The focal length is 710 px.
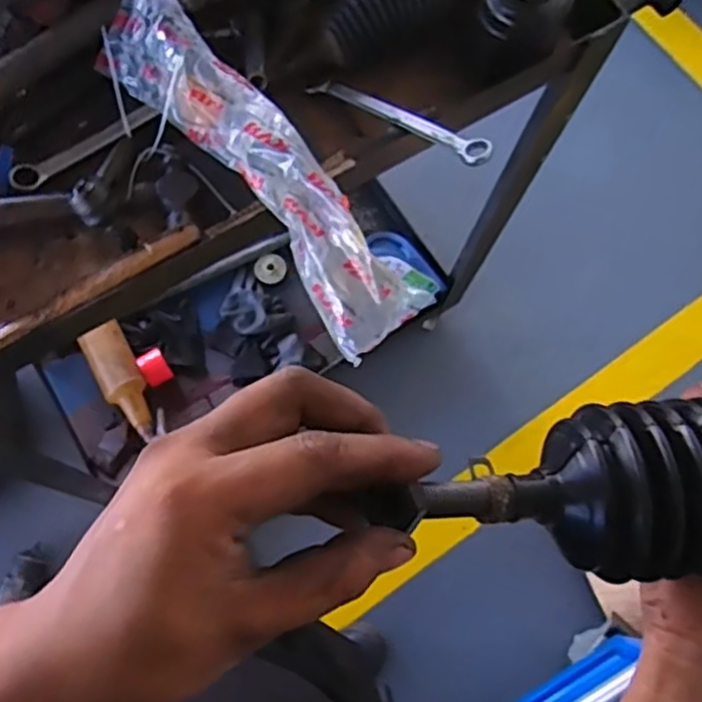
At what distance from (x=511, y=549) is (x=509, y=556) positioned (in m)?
0.01

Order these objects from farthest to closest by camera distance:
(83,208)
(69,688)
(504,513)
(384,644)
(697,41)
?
(697,41) > (384,644) > (83,208) > (504,513) > (69,688)

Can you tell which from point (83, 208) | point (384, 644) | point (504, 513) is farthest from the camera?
point (384, 644)

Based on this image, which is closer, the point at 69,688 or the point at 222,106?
the point at 69,688

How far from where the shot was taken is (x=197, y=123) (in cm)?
65.7

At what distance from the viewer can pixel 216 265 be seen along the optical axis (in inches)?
54.15

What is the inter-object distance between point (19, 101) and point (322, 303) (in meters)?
0.37

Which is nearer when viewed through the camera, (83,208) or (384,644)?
(83,208)

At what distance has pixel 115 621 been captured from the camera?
212 mm

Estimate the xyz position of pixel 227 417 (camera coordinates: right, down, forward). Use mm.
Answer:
(-42, 23, 236)

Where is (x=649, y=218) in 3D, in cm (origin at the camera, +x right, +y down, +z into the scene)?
(64.2, -28.5, 162.9)

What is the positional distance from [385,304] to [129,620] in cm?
42.0

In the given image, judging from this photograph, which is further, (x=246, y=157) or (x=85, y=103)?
(x=85, y=103)

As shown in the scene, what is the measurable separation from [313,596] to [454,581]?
117.5cm

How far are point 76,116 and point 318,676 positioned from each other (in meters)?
0.57

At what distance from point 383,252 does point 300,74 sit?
703mm

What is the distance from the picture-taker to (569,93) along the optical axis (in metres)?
0.86

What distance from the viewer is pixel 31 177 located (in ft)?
2.21

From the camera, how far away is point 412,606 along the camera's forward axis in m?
1.34

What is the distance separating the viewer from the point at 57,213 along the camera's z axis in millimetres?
665

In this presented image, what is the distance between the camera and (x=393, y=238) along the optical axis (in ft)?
4.67

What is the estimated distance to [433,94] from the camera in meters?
0.71

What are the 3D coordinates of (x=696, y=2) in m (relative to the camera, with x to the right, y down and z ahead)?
(0.764, -0.775, 1.714)
